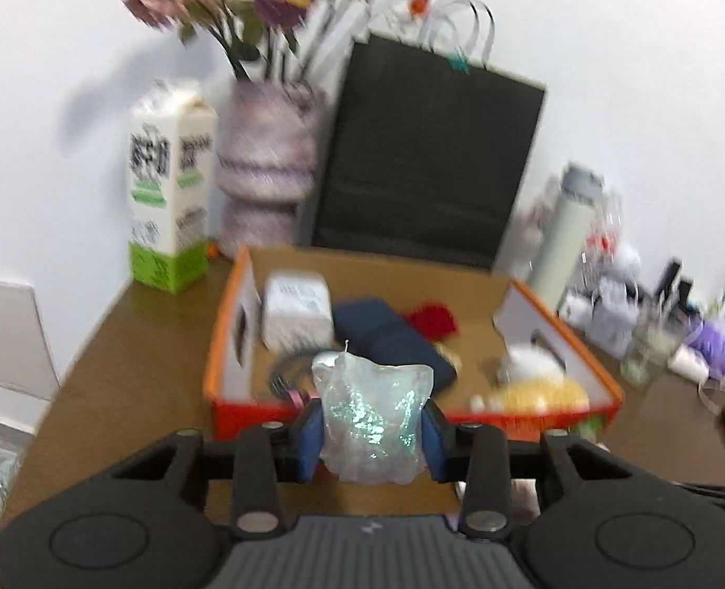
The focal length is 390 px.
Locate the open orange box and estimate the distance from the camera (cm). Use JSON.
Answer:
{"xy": [221, 339], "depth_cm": 24.5}

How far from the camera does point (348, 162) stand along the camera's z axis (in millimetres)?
454

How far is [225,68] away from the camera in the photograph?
1.529 feet

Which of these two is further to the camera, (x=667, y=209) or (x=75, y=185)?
(x=667, y=209)

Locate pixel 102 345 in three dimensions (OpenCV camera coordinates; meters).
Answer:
(-0.243, 0.045, 0.304)

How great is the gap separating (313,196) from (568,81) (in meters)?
0.464

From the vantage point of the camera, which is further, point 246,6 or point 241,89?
point 241,89

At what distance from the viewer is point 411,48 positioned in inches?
15.85

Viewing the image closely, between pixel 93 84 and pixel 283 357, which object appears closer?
pixel 283 357

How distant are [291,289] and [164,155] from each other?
0.188 meters

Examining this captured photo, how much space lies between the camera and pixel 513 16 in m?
0.454

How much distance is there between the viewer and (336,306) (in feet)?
1.301

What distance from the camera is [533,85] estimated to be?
417mm

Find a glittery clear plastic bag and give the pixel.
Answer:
[373, 417]

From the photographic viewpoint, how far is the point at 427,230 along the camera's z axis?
50.8 cm

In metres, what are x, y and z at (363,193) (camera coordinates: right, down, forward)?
(0.000, -0.126, 0.474)

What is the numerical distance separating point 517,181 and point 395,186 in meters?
0.165

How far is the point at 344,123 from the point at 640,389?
52.0cm

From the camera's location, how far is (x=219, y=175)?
0.446 meters
